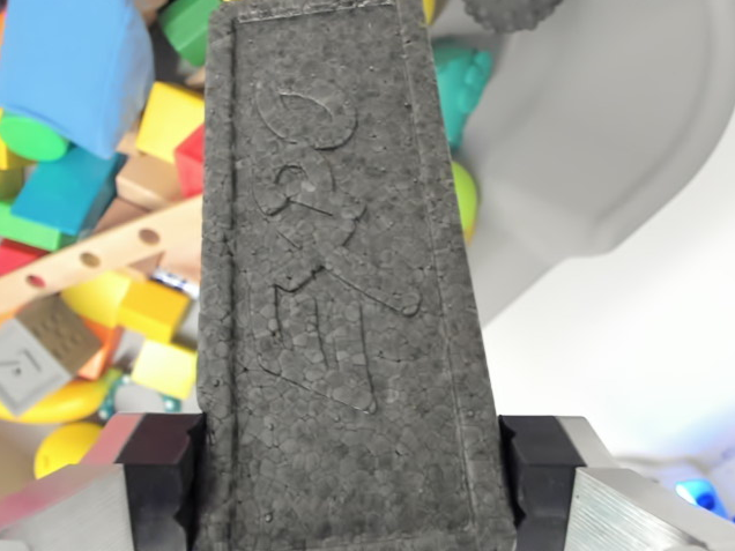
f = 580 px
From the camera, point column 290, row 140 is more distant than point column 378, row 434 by 1 inch.
